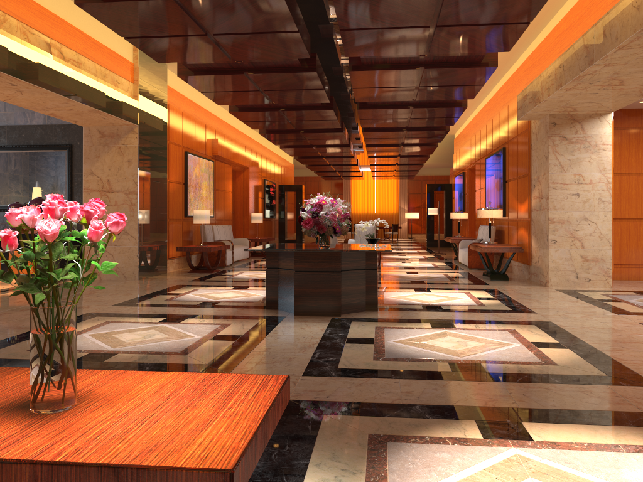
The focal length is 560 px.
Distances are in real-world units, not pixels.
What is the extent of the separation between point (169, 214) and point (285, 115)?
126 inches

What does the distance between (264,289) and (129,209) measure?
3.08 meters

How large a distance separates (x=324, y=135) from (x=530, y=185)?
6216mm

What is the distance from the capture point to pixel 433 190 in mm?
21815

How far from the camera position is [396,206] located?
3335 cm

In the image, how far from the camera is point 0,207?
36.8 ft

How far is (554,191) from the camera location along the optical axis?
8.77 m

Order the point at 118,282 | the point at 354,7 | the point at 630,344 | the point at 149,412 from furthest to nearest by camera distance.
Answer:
the point at 118,282 > the point at 354,7 > the point at 630,344 > the point at 149,412

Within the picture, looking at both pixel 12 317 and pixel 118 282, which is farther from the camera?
pixel 118 282

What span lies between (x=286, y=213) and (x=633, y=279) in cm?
1469

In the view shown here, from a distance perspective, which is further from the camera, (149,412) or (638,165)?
(638,165)

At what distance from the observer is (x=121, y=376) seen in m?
1.86

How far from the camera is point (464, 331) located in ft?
17.3

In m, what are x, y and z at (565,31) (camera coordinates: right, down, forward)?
(3.48, -2.68, 7.94)

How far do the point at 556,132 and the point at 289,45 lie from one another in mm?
4524

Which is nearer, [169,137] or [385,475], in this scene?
[385,475]

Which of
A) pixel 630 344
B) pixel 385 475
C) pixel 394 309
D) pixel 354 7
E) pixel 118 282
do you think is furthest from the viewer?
pixel 118 282

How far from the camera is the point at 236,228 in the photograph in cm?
1768

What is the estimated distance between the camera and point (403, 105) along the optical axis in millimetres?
11063

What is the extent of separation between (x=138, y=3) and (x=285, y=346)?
3778 millimetres

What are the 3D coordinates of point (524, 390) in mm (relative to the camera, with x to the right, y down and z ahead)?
(1260, 1066, 3461)

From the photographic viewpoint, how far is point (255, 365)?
13.3ft

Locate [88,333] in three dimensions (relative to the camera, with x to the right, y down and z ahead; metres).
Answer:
(-2.17, 1.07, 5.19)
